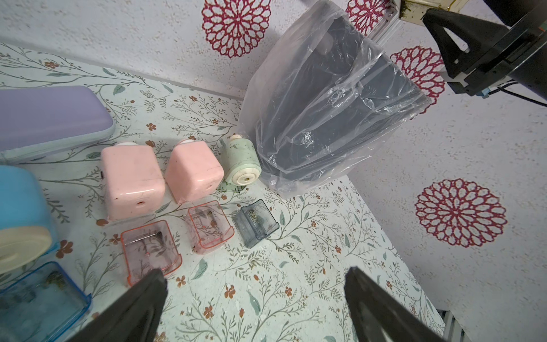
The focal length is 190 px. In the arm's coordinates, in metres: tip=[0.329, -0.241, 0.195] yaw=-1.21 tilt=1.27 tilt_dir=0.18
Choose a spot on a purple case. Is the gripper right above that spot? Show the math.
Purple case: at (54, 119)
Where the gripper would land: (176, 323)
Gap right in the image ≈ -0.200 m
Gap up in the image ≈ 0.167 m
Image right, in the arm's axes = (cos(yaw), sin(yaw)) = (cos(-1.21), sin(-1.21)) = (0.353, -0.936)
Image up, in the arm's axes = (-sin(yaw), cos(yaw)) = (0.936, 0.353)
Move = gap right × image right + gap up × image up = -0.200 × (0.353, -0.936) + 0.167 × (0.936, 0.353) = (0.086, 0.246) m
New position = tip + move = (0.329, -0.241) + (0.086, 0.246) = (0.415, 0.005) m
Distance to move = √(0.086² + 0.246²) = 0.261 m
Lined up (within 0.02 m)? 0.261 ≥ 0.02, so no
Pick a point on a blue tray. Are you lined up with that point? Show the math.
Blue tray: at (44, 303)
Where the gripper would land: (176, 323)
Gap right in the image ≈ -0.120 m
Gap up in the image ≈ 0.007 m
Image right, in the arm's axes = (cos(yaw), sin(yaw)) = (cos(-1.21), sin(-1.21)) = (0.353, -0.936)
Image up, in the arm's axes = (-sin(yaw), cos(yaw)) = (0.936, 0.353)
Move = gap right × image right + gap up × image up = -0.120 × (0.353, -0.936) + 0.007 × (0.936, 0.353) = (-0.036, 0.115) m
New position = tip + move = (0.329, -0.241) + (-0.036, 0.115) = (0.293, -0.126) m
Distance to move = √((-0.036)² + 0.115²) = 0.121 m
Lined up (within 0.02 m)? 0.121 ≥ 0.02, so no
